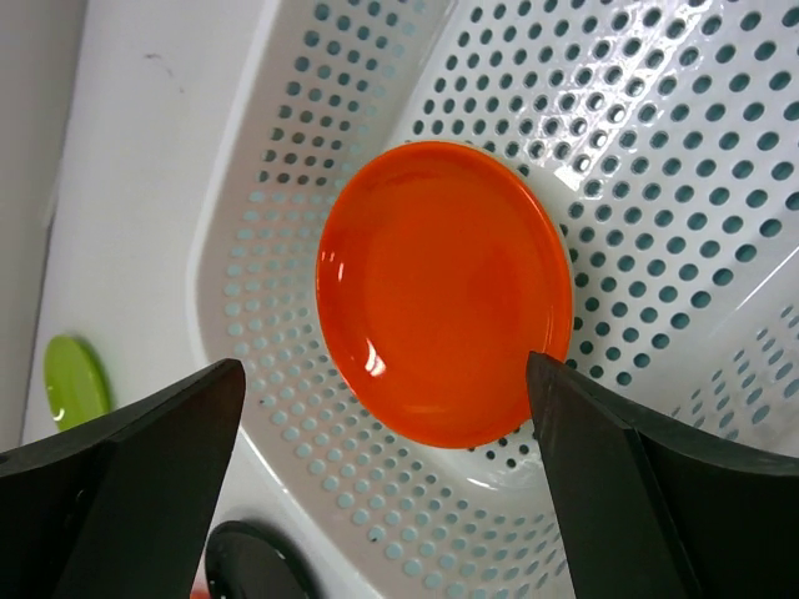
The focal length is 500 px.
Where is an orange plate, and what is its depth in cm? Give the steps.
Position in the image: (445, 281)
Endpoints: (444, 142), (444, 446)
Span in the image = 446 - 142 = 304 px
Real span ≈ 14.6 cm
Depth = focal length · real span / span in the image = 500 · 14.6 / 304 = 24.0 cm
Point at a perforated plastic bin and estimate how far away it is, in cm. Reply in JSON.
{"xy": [644, 115], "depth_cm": 20.5}
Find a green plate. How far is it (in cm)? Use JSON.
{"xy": [76, 386], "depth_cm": 59.2}
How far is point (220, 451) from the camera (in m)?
0.13
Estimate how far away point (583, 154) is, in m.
0.22
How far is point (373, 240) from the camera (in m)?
0.27
